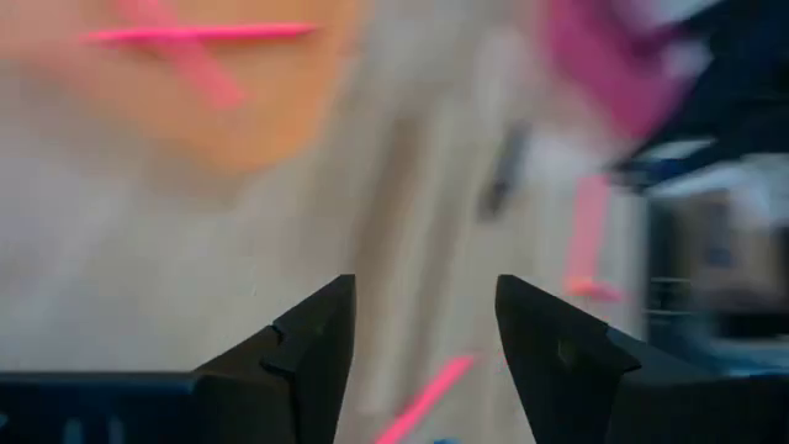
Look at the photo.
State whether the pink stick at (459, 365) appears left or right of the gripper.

right

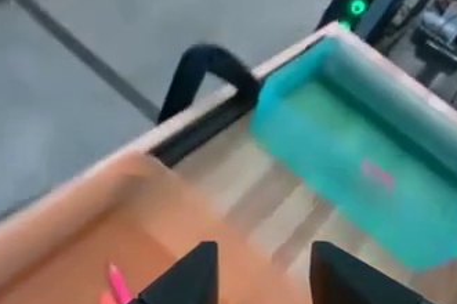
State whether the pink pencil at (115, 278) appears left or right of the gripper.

left

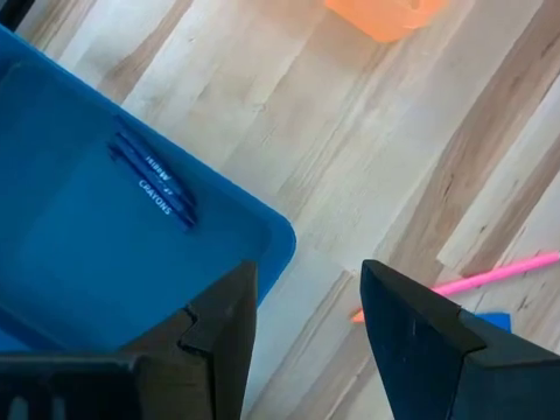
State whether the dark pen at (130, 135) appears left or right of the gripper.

left

